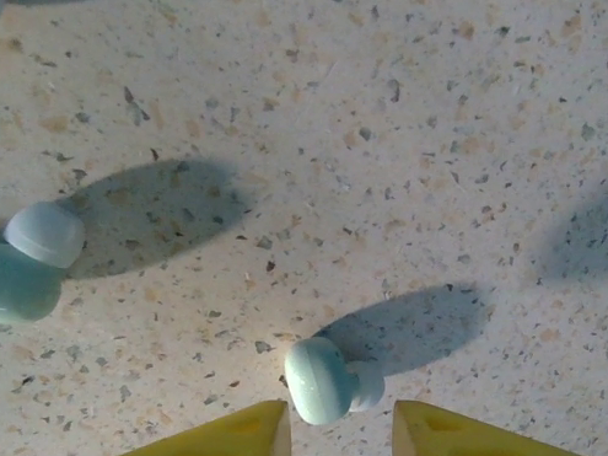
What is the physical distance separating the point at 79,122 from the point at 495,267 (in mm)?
100

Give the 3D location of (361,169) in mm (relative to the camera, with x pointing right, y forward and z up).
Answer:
(13, 104, 13)

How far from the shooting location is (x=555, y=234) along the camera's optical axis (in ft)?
0.403

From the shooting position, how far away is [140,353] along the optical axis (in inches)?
4.24

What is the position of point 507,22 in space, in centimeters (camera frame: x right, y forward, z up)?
(4.3, 10.0, 4.4)

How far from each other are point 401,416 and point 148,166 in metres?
0.066

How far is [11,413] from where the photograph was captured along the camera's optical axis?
0.106 meters

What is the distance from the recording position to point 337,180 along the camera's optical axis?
104 mm

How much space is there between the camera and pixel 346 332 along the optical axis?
0.118 meters

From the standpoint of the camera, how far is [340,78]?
3.81 inches

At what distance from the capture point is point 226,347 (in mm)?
112

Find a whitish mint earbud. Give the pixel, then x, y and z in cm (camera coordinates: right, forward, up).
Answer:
(315, 382), at (0.3, 10.5, -3.4)

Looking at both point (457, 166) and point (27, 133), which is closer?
point (27, 133)

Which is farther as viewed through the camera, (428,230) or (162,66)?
(428,230)

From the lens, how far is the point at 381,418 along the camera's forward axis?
0.431 feet

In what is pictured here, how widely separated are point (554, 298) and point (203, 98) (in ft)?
0.351
